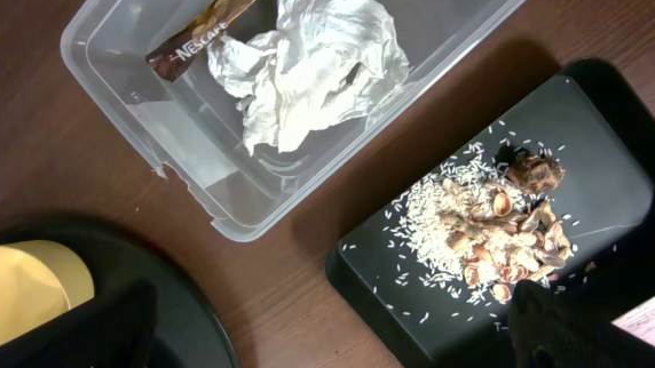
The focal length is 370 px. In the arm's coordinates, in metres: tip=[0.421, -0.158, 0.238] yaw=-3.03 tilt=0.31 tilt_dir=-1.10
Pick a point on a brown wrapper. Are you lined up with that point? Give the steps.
Brown wrapper: at (170, 60)
Spot straight below the gripper: (363, 163)
Error right in the picture ≈ -0.155 m
Error up in the picture ≈ 0.088 m
Picture right, in the arm's axes = (cos(yaw), sin(yaw)) = (cos(-3.03), sin(-3.03)) = (-0.994, -0.111)
Picture up, in the arm's axes = (-sin(yaw), cos(yaw)) = (0.111, -0.994)
Move = error right × picture right + error up × picture up = -0.155 × (-0.994, -0.111) + 0.088 × (0.111, -0.994) = (0.164, -0.070) m
New position = tip + move = (0.421, -0.158) + (0.164, -0.070) = (0.585, -0.228) m
Distance to move = √(0.164² + (-0.070)²) = 0.178 m
Lined up (within 0.02 m)? 0.178 ≥ 0.02, so no
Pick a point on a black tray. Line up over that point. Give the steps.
Black tray: at (628, 191)
Spot straight below the gripper: (363, 163)
Error right in the picture ≈ 0.223 m
Error up in the picture ≈ -0.019 m
Picture right, in the arm's axes = (cos(yaw), sin(yaw)) = (cos(-3.03), sin(-3.03)) = (-0.994, -0.111)
Picture up, in the arm's axes = (-sin(yaw), cos(yaw)) = (0.111, -0.994)
Move = error right × picture right + error up × picture up = 0.223 × (-0.994, -0.111) + (-0.019) × (0.111, -0.994) = (-0.224, -0.006) m
New position = tip + move = (0.421, -0.158) + (-0.224, -0.006) = (0.197, -0.164) m
Distance to move = √((-0.224)² + (-0.006)²) = 0.224 m
Lined up already (within 0.02 m)? 0.224 ≥ 0.02, so no
